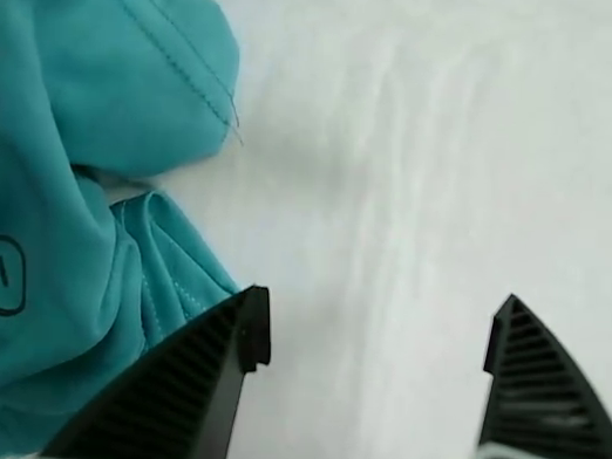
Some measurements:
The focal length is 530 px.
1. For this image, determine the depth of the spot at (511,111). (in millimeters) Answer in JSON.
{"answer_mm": 157}
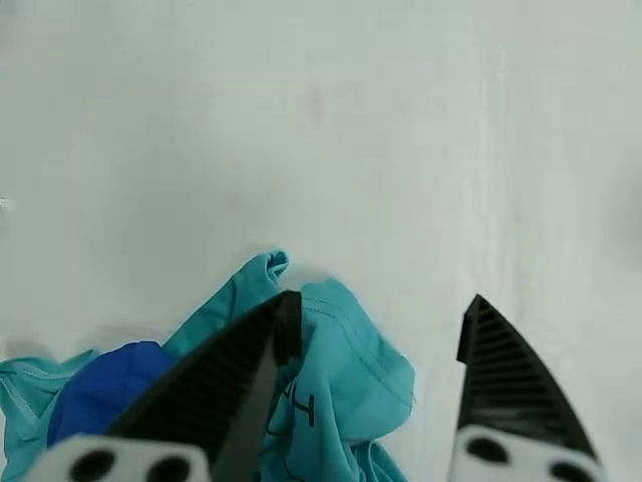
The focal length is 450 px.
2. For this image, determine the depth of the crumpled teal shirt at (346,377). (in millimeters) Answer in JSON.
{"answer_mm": 240}
